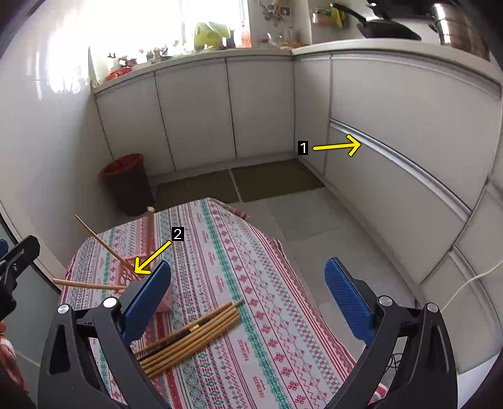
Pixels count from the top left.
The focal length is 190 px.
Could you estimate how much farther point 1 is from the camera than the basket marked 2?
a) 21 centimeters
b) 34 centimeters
b) 34 centimeters
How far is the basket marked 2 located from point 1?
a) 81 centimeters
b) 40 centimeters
a) 81 centimeters
